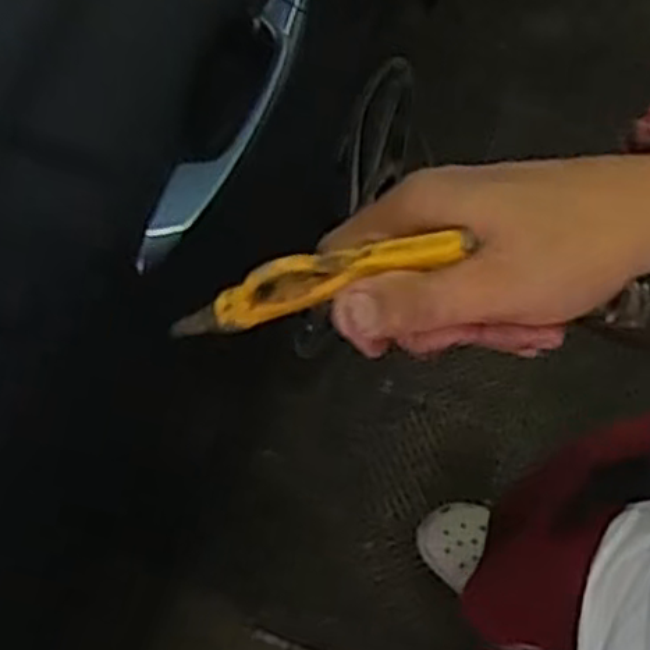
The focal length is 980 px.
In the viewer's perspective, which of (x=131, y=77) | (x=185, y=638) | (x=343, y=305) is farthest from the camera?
(x=131, y=77)

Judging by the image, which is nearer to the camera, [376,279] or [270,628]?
[376,279]

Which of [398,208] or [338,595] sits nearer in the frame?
[398,208]

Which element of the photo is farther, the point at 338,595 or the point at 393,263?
the point at 338,595

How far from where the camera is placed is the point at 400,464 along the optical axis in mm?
1410

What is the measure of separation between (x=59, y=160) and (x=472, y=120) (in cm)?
62.6

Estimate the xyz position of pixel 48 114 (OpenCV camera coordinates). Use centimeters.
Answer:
(-40.6, -30.8, 145.9)

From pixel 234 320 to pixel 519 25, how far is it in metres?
1.518

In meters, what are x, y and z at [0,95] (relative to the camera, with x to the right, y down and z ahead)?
(-0.457, -0.324, 1.404)

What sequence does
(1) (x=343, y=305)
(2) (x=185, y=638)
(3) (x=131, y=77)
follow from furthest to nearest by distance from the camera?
(3) (x=131, y=77)
(2) (x=185, y=638)
(1) (x=343, y=305)

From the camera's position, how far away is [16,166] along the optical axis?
140.9 centimetres

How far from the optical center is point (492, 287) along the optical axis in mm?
353

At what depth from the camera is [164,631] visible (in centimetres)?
133.3

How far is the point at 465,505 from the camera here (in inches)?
54.07

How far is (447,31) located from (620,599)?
4.486ft

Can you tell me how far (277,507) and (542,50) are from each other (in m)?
0.942

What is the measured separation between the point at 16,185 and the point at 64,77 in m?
0.178

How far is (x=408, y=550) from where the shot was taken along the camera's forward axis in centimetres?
139.3

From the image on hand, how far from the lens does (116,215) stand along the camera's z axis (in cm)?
158.3

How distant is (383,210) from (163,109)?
1.253 meters

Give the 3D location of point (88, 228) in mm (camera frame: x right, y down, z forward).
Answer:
(-373, -151, 1564)

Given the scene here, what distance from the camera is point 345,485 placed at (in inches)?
55.29

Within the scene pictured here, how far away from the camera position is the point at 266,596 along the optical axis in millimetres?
1366
